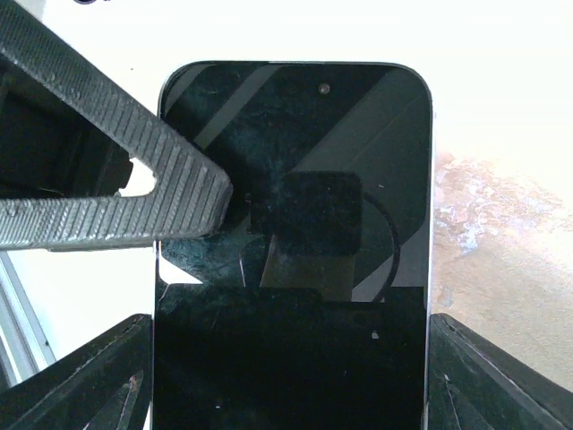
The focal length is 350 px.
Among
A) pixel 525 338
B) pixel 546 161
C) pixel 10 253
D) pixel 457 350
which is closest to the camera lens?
pixel 457 350

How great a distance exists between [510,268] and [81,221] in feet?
0.799

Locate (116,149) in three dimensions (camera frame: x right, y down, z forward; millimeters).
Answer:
(-65, -25, 134)

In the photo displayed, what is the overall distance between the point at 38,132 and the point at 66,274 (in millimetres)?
230

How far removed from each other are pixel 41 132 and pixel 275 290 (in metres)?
0.103

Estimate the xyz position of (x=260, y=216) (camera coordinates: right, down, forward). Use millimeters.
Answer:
(-7, 1, 86)

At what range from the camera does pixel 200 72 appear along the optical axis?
0.087 meters

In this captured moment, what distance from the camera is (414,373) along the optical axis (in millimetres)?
85

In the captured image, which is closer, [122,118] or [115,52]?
[122,118]

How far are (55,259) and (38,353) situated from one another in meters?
0.080

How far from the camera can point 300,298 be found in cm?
8.5

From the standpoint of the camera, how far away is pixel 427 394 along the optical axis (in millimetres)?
83

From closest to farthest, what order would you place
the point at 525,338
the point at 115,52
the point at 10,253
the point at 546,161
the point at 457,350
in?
the point at 457,350 → the point at 525,338 → the point at 546,161 → the point at 10,253 → the point at 115,52

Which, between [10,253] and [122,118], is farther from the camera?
[10,253]

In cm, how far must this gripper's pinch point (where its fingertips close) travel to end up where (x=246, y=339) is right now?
1.5

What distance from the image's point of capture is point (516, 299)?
0.216 meters

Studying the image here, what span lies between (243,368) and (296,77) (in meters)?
0.072

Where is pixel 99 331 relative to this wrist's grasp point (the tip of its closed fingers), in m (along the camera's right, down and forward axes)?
(-0.148, 0.060, 0.179)

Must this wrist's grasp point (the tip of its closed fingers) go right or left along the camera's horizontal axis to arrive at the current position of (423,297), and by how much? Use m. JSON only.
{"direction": "right", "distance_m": 0.033}

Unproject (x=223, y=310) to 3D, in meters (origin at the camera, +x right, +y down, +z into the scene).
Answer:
(-0.016, 0.024, 0.086)

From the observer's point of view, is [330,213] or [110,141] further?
[110,141]

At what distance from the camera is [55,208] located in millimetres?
75

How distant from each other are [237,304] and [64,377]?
37 millimetres

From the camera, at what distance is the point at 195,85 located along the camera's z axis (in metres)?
0.087

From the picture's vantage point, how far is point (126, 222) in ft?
0.248

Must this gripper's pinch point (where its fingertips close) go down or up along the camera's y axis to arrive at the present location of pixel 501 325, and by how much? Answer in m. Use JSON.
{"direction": "down", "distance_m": 0.035}

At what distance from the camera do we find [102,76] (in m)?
0.076
